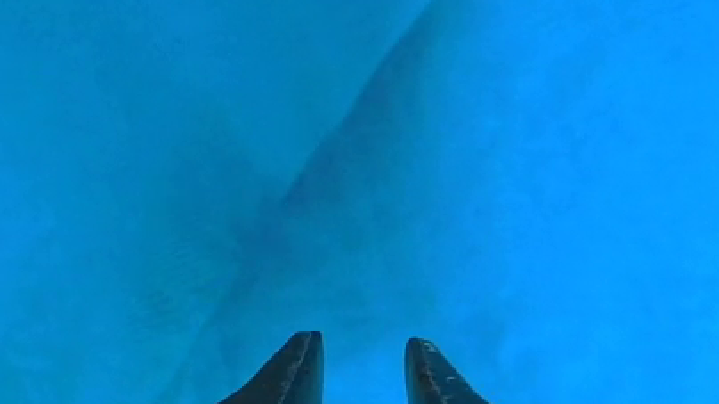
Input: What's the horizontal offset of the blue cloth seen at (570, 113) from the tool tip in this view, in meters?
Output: About 0.044 meters to the right.
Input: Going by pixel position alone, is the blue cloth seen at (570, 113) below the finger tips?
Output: No.
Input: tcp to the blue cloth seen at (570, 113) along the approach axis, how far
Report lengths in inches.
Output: 1.6 inches in the pointing direction.
